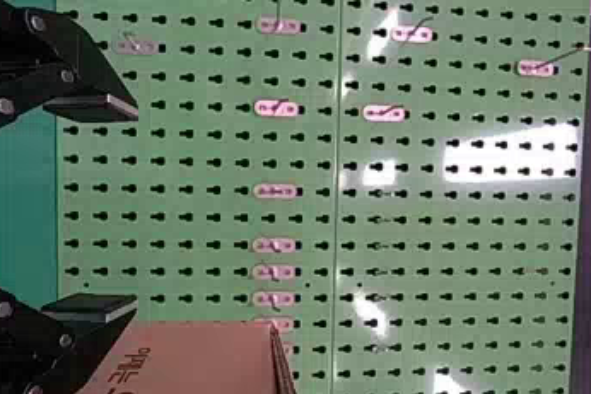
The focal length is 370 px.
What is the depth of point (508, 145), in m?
0.702
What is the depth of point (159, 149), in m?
0.650
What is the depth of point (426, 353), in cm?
71.8
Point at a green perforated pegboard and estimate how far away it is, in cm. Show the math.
Position in the image: (427, 219)
Opposite edges: (60, 204), (578, 204)
Apparent span = 578 − 60 = 518 px
Physical span ≈ 97.1 cm
Distance = focal length × physical span ÷ apparent span = 370 × 97.1 ÷ 518 = 69.4 cm
